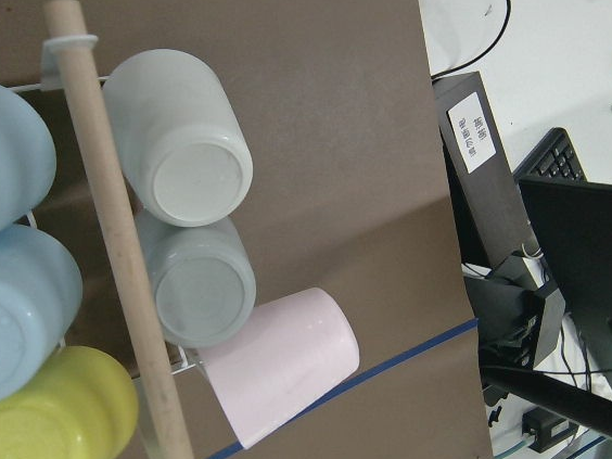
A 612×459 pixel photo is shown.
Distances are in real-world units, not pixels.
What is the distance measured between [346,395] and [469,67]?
437 millimetres

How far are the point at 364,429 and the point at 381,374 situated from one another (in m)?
0.058

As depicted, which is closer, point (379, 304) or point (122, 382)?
point (122, 382)

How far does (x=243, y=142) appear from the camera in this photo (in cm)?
24.5

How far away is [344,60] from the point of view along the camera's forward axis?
44.8 cm

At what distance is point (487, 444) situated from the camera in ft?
1.992

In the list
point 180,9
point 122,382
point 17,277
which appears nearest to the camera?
point 17,277

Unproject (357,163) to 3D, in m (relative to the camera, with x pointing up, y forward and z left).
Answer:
(0.062, 0.469, -0.048)

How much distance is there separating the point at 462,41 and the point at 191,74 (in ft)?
1.585

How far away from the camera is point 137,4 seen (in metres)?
0.361

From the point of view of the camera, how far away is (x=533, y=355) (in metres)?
0.720

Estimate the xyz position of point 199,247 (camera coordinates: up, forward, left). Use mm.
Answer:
(-9, 241, 52)

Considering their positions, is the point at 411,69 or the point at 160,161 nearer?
the point at 160,161

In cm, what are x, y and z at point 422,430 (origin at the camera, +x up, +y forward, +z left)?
(-22.2, 55.4, -12.9)

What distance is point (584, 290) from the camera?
21.68 inches

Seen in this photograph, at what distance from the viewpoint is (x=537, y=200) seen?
0.522 metres

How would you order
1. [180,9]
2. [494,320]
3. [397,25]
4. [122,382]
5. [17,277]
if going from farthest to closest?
[494,320]
[397,25]
[180,9]
[122,382]
[17,277]

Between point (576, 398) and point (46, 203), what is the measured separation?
585mm

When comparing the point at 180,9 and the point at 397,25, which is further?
the point at 397,25

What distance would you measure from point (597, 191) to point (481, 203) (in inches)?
6.10

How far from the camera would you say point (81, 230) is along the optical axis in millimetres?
358

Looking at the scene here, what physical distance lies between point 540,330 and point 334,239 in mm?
401

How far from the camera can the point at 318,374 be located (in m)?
0.279
